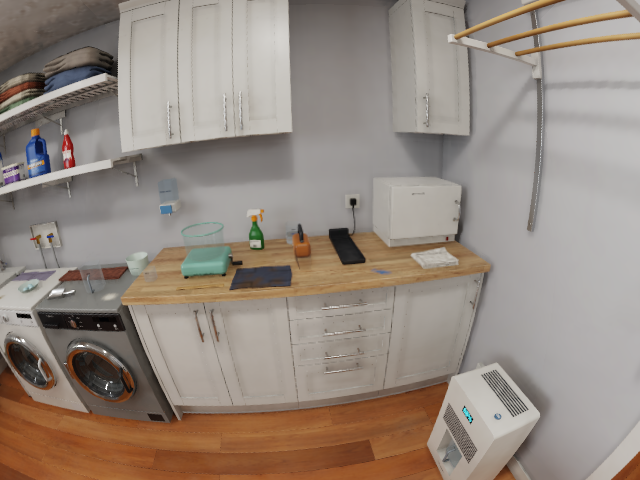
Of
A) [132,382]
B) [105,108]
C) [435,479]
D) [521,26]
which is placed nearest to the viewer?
[521,26]

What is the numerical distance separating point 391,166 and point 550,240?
1015 millimetres

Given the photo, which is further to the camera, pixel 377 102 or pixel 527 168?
pixel 377 102

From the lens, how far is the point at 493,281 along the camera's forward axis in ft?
4.404

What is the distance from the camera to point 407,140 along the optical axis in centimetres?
167.8

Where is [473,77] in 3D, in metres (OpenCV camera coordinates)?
(0.808, -0.856, 1.276)

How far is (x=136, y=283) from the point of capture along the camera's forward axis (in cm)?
123.9

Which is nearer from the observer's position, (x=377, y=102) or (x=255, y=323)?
(x=255, y=323)

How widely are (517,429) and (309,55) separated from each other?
6.546 ft

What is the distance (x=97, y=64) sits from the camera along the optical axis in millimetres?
1049

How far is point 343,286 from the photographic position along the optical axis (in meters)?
1.232

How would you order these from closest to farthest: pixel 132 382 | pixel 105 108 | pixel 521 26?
pixel 521 26 < pixel 132 382 < pixel 105 108

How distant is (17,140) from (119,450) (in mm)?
2143

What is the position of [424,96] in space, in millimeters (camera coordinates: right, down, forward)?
(508, -698, 1285)

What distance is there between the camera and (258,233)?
5.176 ft

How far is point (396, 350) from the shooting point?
145.7 cm

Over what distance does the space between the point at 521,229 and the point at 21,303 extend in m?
2.615

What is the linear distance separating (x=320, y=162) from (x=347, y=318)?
86.7 centimetres

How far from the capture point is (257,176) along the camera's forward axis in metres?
1.633

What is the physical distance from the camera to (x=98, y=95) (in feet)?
4.219

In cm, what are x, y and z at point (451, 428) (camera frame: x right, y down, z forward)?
(58.1, 83.3, 105.5)

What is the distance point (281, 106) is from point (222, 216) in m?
0.754

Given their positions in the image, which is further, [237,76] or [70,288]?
[70,288]
